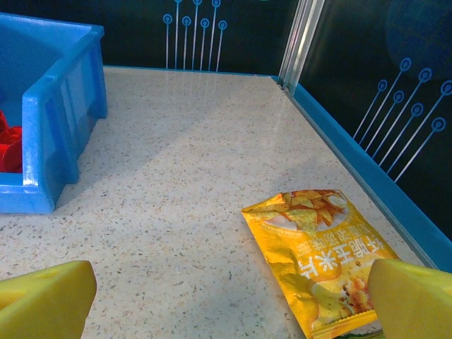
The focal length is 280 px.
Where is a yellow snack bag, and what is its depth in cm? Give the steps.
Pixel: (318, 247)
Edges: (297, 191), (365, 324)
Size in the image = sqrt((365 - 297)**2 + (324 - 191)**2) = 149 px
Actual size ~ 13.7 cm
Distance = focal length * actual size / size in the image = 280 * 13.7 / 149 = 25.7 cm
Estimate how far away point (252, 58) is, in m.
0.620
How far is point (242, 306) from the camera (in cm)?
21.8
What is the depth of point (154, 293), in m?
0.216
